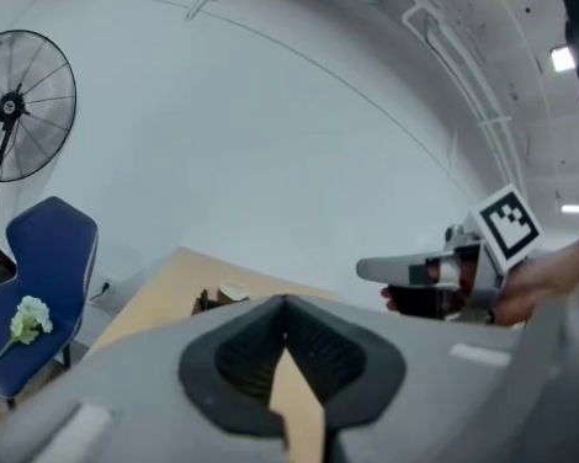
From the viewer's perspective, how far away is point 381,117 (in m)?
1.304

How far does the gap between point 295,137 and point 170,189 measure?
0.805 meters

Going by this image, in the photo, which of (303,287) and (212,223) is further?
(303,287)

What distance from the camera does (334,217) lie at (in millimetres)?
1258

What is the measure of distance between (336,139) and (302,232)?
687 millimetres

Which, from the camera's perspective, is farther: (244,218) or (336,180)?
(336,180)

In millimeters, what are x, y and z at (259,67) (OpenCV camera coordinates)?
(-185, -1057, 912)

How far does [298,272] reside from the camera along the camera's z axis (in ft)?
4.006

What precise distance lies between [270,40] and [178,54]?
25.59 inches

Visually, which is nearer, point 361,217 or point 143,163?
point 143,163

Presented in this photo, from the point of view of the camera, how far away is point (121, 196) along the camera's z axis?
779 mm

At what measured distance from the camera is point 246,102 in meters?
0.933

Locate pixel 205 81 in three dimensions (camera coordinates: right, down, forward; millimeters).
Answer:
(-499, -880, 823)

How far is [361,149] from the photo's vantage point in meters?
1.267

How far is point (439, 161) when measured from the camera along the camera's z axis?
1.683m

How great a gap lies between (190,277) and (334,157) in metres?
1.113

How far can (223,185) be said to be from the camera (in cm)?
97.1

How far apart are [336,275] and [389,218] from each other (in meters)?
0.656

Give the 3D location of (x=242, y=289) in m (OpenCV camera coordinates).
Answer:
(-0.166, 0.211, 0.646)

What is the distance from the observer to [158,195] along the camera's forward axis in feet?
2.803

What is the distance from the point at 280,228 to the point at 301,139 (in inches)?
22.88
